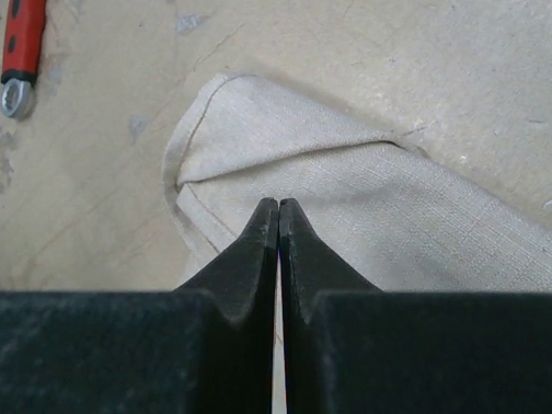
Should the gripper head right in the camera's view if it wants to get sideways closer to the red handle at pixel <24, 27>? no
For someone standing in front of the camera and facing it, is the cloth at pixel <421, 230> to their right or left? left
Pulling the red handle at pixel <24, 27> to centre it in the picture: is the trailing edge its right or left side? left
